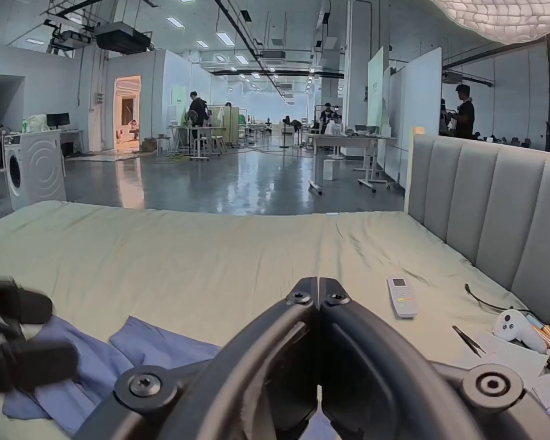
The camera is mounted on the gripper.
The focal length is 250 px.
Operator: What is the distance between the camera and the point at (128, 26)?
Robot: It's roughly 4.62 m from the lens.
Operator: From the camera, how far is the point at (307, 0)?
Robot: Roughly 5.19 m.
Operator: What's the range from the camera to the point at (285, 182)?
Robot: 3.75 m.
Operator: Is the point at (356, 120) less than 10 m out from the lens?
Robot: Yes.
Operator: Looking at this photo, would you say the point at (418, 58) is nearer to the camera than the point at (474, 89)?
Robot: Yes.
